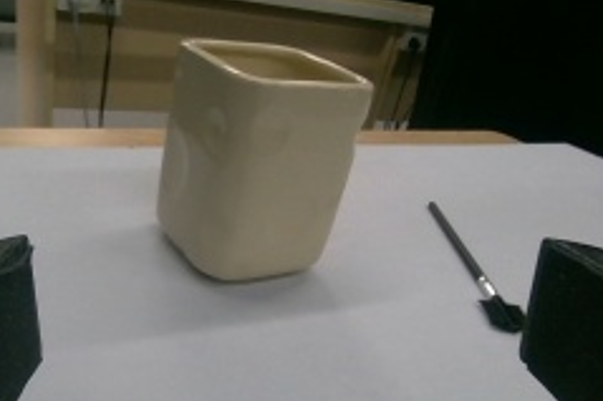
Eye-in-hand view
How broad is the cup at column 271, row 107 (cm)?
about 9.5 cm
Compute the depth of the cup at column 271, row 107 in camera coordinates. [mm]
about 235 mm
